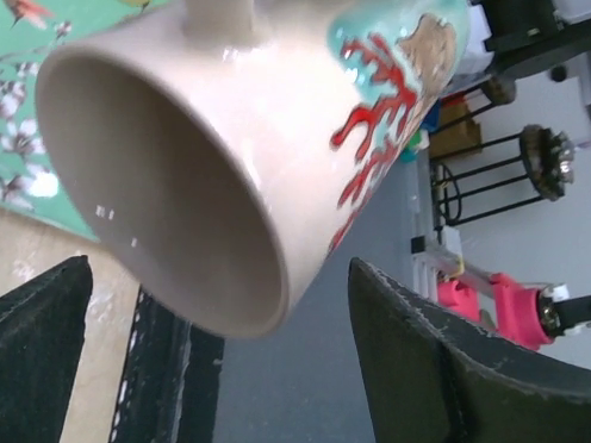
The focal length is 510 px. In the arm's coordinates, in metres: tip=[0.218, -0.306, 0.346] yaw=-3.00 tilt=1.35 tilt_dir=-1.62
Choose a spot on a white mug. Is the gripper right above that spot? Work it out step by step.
White mug: pixel (232, 112)
Where the gripper would land: (218, 267)
Gap right in the picture: about -0.034 m (as if seen from straight overhead; perspective puts the point's pixel right of the landing spot)
Gap up in the picture: about 0.017 m
Picture right, in the arm's axes = (cos(yaw), sin(yaw)) = (cos(-3.00), sin(-3.00)) = (-0.990, -0.141)
Picture up, in the arm's axes = (-sin(yaw), cos(yaw)) = (0.141, -0.990)
Move = gap right * picture right + gap up * picture up = -0.034 * (-0.990, -0.141) + 0.017 * (0.141, -0.990) = (0.036, -0.012) m
New position = tip + move = (0.218, -0.306) + (0.036, -0.012) = (0.254, -0.318) m
Distance to move = sqrt(0.036^2 + (-0.012)^2) = 0.038 m
Lined up (within 0.02 m)? 0.038 >= 0.02, so no
